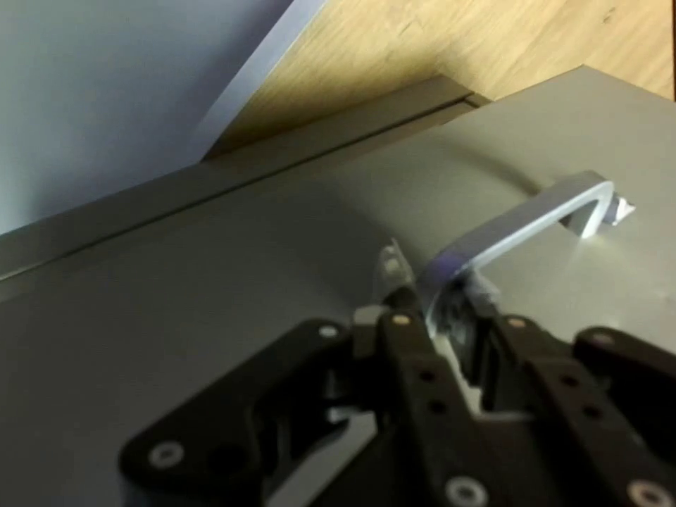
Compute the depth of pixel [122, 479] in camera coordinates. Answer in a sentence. In this image, the depth of pixel [122, 479] is roughly 7.7 cm.
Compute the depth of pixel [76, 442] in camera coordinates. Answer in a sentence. In this image, the depth of pixel [76, 442] is roughly 17.1 cm.
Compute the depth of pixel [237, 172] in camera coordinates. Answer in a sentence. In this image, the depth of pixel [237, 172] is roughly 33.3 cm.
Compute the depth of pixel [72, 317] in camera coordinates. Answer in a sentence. In this image, the depth of pixel [72, 317] is roughly 20.9 cm.
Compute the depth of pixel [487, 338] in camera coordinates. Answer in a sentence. In this image, the depth of pixel [487, 338] is roughly 12.8 cm.
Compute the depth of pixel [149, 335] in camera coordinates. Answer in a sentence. In this image, the depth of pixel [149, 335] is roughly 20.0 cm.
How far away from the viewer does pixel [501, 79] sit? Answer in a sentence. Measured from the camera, pixel [501, 79] is 48.7 cm away.
